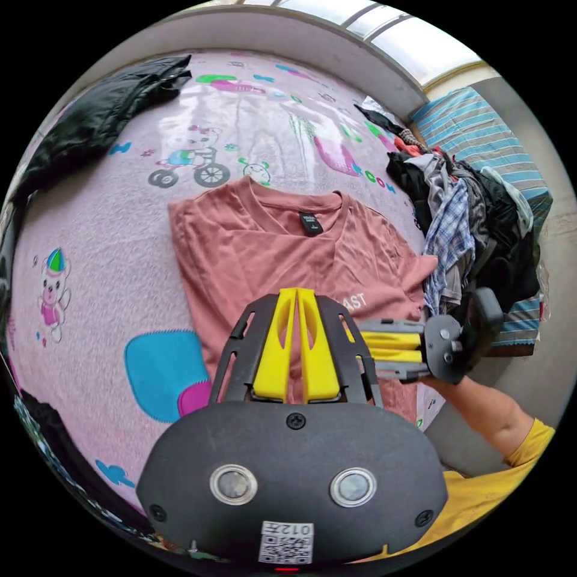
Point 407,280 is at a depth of 442 millimetres.
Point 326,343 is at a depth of 81 millimetres.
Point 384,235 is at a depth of 425 millimetres.
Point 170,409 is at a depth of 190 millimetres.
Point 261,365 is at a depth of 71 millimetres.
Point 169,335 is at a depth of 211 millimetres.
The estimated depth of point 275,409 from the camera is 50 millimetres.
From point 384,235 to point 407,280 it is 154 millimetres.
